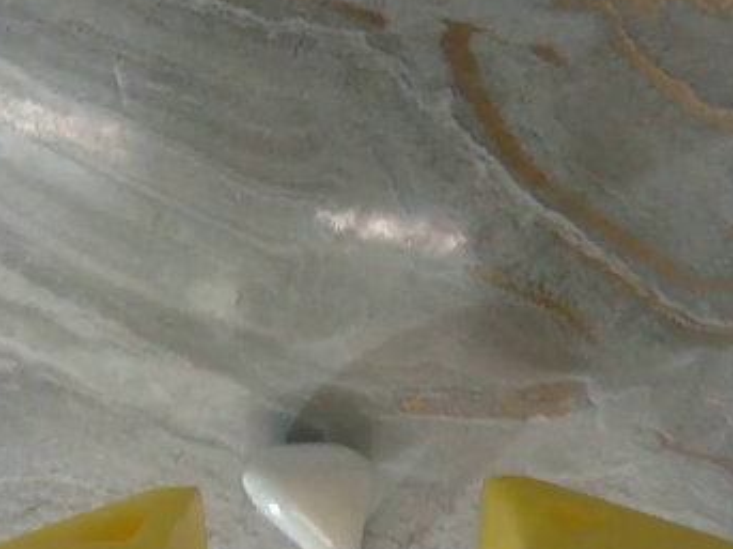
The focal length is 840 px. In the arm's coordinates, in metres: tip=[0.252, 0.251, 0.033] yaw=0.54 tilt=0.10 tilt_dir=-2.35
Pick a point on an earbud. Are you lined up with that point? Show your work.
Earbud: pixel (315, 488)
Spot straight below the gripper: (354, 411)
Error right in the picture ≈ -0.005 m
Error up in the picture ≈ -0.008 m
Picture right, in the arm's axes = (cos(yaw), sin(yaw)) = (cos(0.54), sin(0.54)) = (0.858, 0.514)
Picture up, in the arm's axes = (-sin(yaw), cos(yaw)) = (-0.514, 0.858)
Move = error right × picture right + error up × picture up = -0.005 × (0.858, 0.514) + (-0.008) × (-0.514, 0.858) = (0.000, -0.009) m
Goal = tip + move = (0.252, 0.251) + (0.000, -0.009) = (0.252, 0.242) m
Distance to move = √(0.000² + (-0.009)²) = 0.009 m
Lined up (within 0.02 m)? 0.009 < 0.02, so yes
